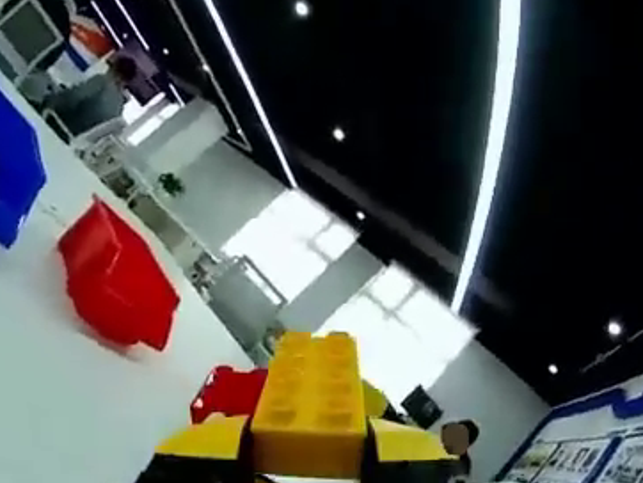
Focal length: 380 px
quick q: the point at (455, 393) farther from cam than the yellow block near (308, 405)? yes
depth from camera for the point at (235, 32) ~382.2cm
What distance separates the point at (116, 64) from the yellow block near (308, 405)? ~288.4cm
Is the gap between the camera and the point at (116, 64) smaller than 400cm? yes
